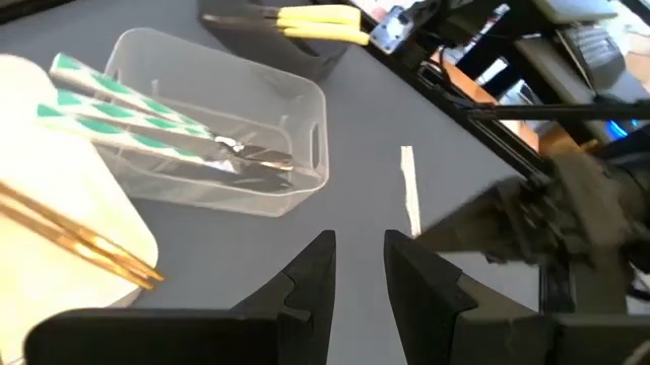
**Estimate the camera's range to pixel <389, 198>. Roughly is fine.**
approx. 440 millimetres

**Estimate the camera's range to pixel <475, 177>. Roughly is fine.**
approx. 545 millimetres

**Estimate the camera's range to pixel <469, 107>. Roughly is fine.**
approx. 586 millimetres

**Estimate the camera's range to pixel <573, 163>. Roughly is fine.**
approx. 184 millimetres

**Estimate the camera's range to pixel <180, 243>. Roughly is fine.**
approx. 298 millimetres

